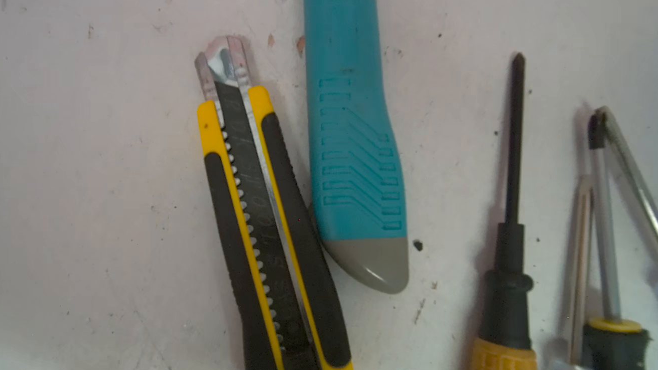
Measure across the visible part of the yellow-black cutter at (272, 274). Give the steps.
Physical size ≈ 3.4 cm
Opposite edges: (231, 283), (326, 264)
Size in pixels = √((326 - 231)² + (283 - 264)²) = 97 px
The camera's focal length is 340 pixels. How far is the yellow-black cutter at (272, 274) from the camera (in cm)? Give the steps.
Depth = focal length × physical size / size in pixels = 340 × 3.4 / 97 = 11.9 cm
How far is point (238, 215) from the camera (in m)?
0.12
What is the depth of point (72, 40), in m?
0.13
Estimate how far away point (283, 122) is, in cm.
13.7
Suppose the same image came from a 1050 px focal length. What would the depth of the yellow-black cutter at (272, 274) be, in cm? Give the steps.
Depth = focal length × physical size / size in pixels = 1050 × 3.4 / 97 = 36.8 cm
